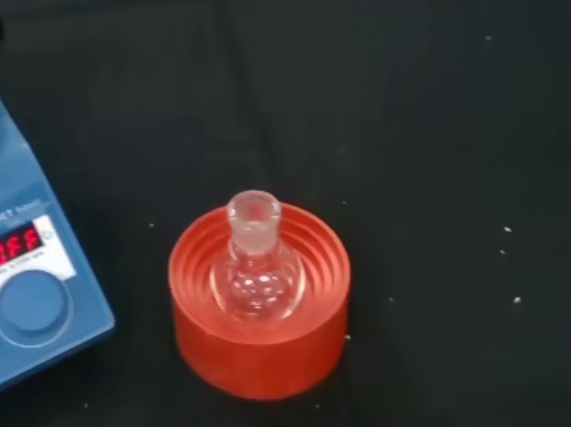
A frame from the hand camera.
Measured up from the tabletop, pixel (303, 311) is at 1.4 inches.
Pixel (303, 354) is 1.3 inches above the tabletop.
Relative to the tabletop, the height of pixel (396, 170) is 0.0 inches.
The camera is 18.2 inches above the tabletop.
